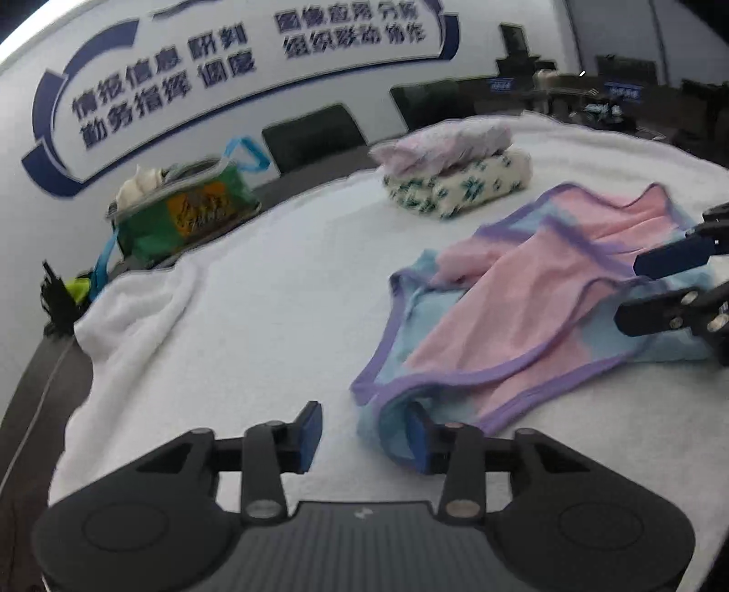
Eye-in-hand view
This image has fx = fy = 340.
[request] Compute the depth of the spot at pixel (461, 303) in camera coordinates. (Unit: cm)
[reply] 18.9
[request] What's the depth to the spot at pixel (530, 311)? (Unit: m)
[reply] 0.176
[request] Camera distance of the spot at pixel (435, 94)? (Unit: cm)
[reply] 150.1
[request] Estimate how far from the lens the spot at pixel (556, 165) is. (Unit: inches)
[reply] 17.7
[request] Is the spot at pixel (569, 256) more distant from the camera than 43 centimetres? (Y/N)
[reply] N.
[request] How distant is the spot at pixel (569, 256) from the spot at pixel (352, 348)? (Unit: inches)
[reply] 6.5
